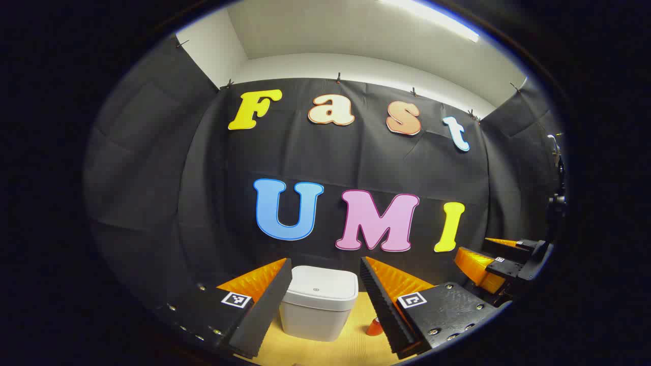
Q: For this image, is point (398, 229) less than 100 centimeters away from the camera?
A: yes
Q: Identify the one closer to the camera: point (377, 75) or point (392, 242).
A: point (392, 242)
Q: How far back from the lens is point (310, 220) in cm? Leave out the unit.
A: 69.8
